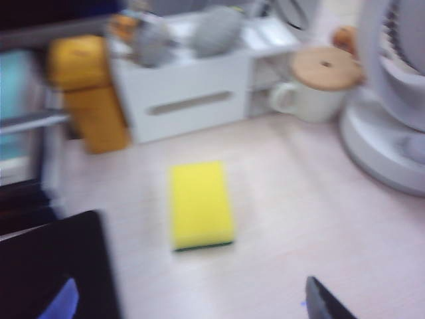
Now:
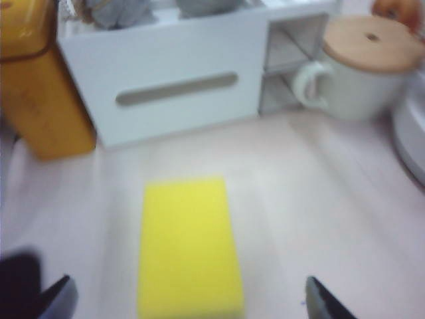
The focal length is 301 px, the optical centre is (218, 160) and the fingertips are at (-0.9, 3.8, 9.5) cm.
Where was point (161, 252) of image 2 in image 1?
[182, 206]
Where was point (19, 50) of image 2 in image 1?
[89, 83]
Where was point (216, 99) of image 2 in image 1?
[216, 109]
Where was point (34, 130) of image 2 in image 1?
[91, 133]
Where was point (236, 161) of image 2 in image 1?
[230, 151]
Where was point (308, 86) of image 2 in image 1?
[280, 98]
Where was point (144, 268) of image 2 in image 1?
[173, 216]
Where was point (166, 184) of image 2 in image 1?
[184, 165]
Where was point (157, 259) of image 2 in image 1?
[180, 211]
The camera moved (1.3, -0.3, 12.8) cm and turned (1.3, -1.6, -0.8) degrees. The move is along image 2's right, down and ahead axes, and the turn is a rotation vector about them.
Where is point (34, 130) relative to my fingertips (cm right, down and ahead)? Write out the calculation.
In image 1: (91, 133)
Lens distortion: small
Corrected for the turn = (91, 133) rotated by (-1.3, 1.6, 0.8) degrees = (101, 138)
Disparity in x = 101 - 34 = 67 px
Pixels from centre = 101 - 218 = -117 px
Depth = (focal length * move right - pixels from centre * move ahead) / disparity = (301 * 1.3 - (-117) * 12.8) / 67 = (391.3 - (-1497.6)) / 67 = 1888.9 / 67 = 28.2 cm
Right of the camera = (x - centre x) * depth / focal length = (34 - 218) * 28.2 / 301 = -17.2 cm
Down from the camera = (y - centre y) * depth / focal length = (130 - 160) * 28.2 / 301 = -2.8 cm
From the fingertips = (right, down, depth) - fingertips = (-17.2, -2.8, 28.2) - (-0.9, 3.8, 9.5) = (-16.3, -6.6, 18.7) cm
Between the fingers? no
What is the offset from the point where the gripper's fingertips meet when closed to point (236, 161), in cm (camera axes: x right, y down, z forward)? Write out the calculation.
In image 1: (230, 151)
Lens distortion: small
Corrected for the turn = (230, 151) rotated by (-1.3, 1.6, 0.8) degrees = (239, 158)
Disparity in x = 239 - 236 = 3 px, too small to triangulate
Depth by eye ~ 30.3 cm
Right of the camera = (x - centre x) * depth / focal length = (236 - 218) * 30.3 / 301 = 1.8 cm
Down from the camera = (y - centre y) * depth / focal length = (161 - 160) * 30.3 / 301 = 0.1 cm
From the fingertips = (right, down, depth) - fingertips = (1.8, 0.1, 30.3) - (-0.9, 3.8, 9.5) = (2.7, -3.7, 20.8) cm
Between the fingers? no
